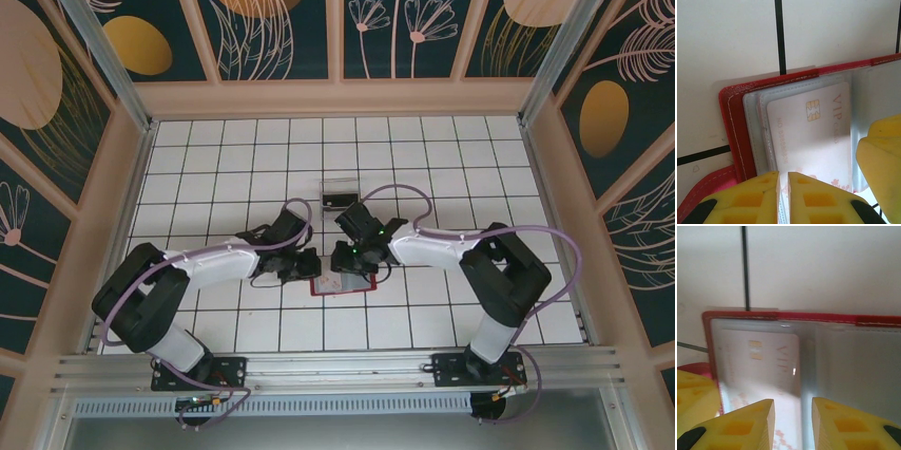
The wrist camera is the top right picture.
The TCP must translate sideways to align with the pale credit card seen at (814, 135), by 1.8 centimeters to the right.
The depth of the pale credit card seen at (814, 135) is 10.7 centimeters.
The gripper, to aim squarely at the pale credit card seen at (814, 135), must move in the image up.
